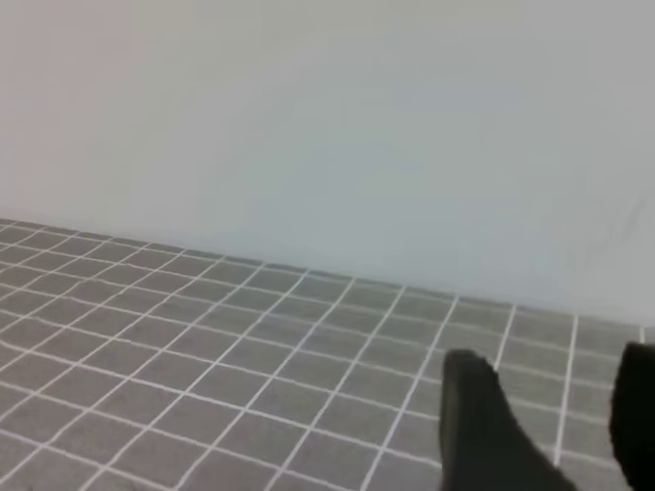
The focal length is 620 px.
[request] Is point (68, 167) or point (416, 374) the nearer one?
[reply] Point (416, 374).
[request] depth from camera for point (306, 338)
[reply] 47.6 centimetres.
[request] Say which is more distant from the camera: point (258, 59) or point (172, 383).
[reply] Point (258, 59).
[request] How far does the camera sit from point (386, 63)?
[reply] 48.5 centimetres.
[request] Let me check the distance from point (108, 277) to point (68, 167).
[reply] 15.7 centimetres.
[request] what is distance of point (108, 277) to the camera
[reply] 57.9 centimetres.
[request] Give the 3D distance separating point (172, 383) and point (416, 374).
[reply] 16.7 centimetres.
